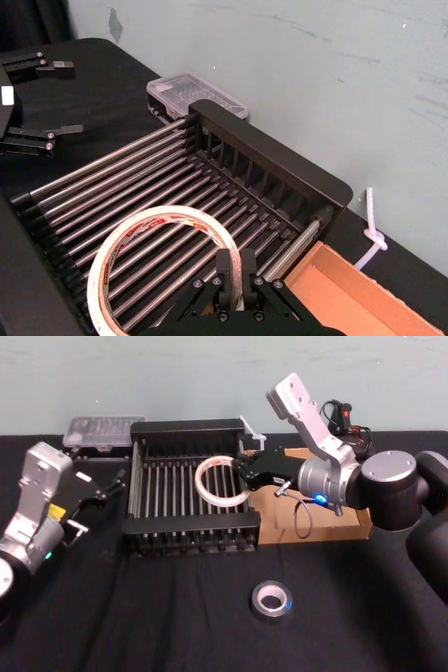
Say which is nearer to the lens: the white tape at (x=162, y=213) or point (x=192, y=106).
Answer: the white tape at (x=162, y=213)
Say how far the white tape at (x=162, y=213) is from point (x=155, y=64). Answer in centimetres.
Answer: about 47.8 cm
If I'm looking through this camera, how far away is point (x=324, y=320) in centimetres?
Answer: about 25.6 cm
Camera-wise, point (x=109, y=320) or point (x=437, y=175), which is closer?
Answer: point (x=109, y=320)
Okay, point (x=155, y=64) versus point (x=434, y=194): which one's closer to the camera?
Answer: point (x=434, y=194)
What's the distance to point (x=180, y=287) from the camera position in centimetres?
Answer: about 26.1 cm
